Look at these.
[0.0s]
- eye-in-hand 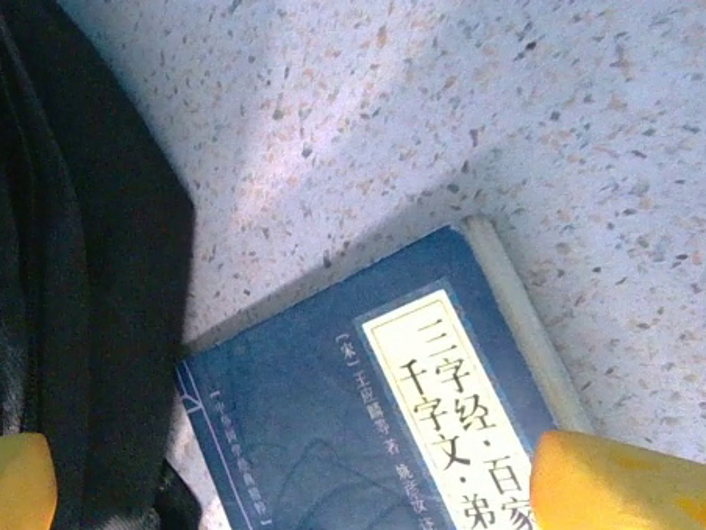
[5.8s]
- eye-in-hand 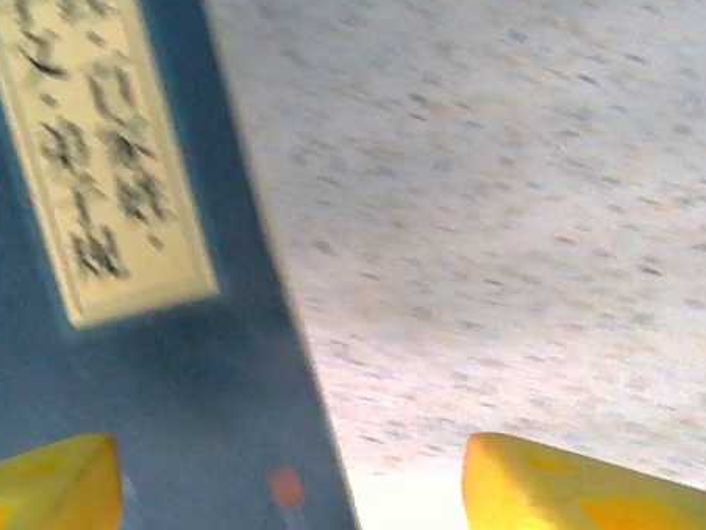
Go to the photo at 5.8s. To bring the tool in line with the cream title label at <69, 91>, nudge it left.
